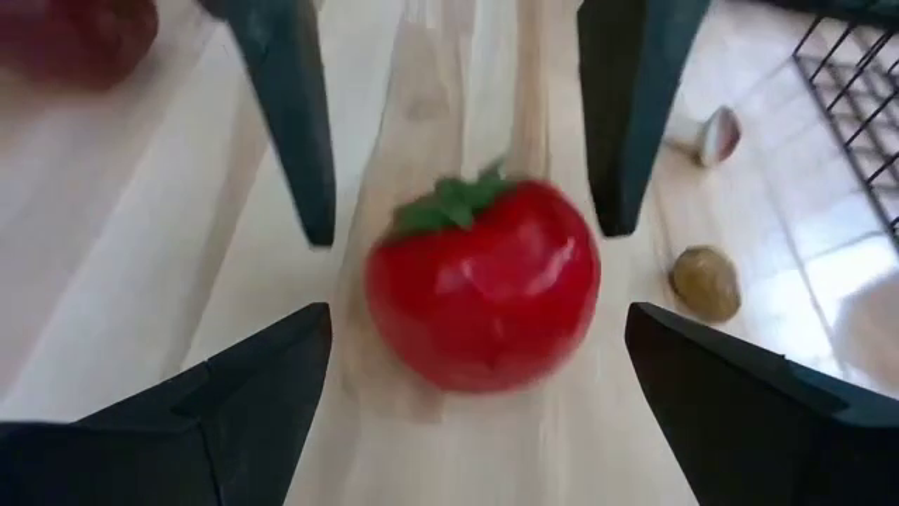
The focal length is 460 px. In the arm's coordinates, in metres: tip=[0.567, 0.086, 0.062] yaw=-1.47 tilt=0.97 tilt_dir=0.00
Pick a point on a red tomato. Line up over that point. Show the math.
Red tomato: at (482, 293)
Going straight down, the gripper lands at: (491, 330)
Offset right in the picture ≈ -0.002 m
Offset up in the picture ≈ 0.007 m
Picture right, in the arm's axes = (cos(yaw), sin(yaw)) = (cos(-1.47), sin(-1.47)) = (0.101, -0.995)
Picture up, in the arm's axes = (-sin(yaw), cos(yaw)) = (0.995, 0.101)
Move = offset right * picture right + offset up * picture up = -0.002 * (0.101, -0.995) + 0.007 * (0.995, 0.101) = (0.007, 0.003) m
Target = tip + move = (0.567, 0.086) + (0.007, 0.003) = (0.574, 0.089) m
Length of the move = sqrt(0.007^2 + 0.003^2) = 0.008 m
Lined up before moving (within 0.02 m)? 0.008 < 0.02, so yes
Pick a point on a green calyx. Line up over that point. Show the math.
Green calyx: at (444, 210)
Going straight down, the gripper lands at: (491, 330)
Offset right in the picture ≈ -0.012 m
Offset up in the picture ≈ 0.027 m
Picture right, in the arm's axes = (cos(yaw), sin(yaw)) = (cos(-1.47), sin(-1.47)) = (0.101, -0.995)
Picture up, in the arm's axes = (-sin(yaw), cos(yaw)) = (0.995, 0.101)
Move = offset right * picture right + offset up * picture up = -0.012 * (0.101, -0.995) + 0.027 * (0.995, 0.101) = (0.026, 0.015) m
Target = tip + move = (0.567, 0.086) + (0.026, 0.015) = (0.593, 0.101) m
Length of the move = sqrt(0.026^2 + 0.015^2) = 0.030 m
Lined up before moving (within 0.02 m)? 0.030 >= 0.02, so no
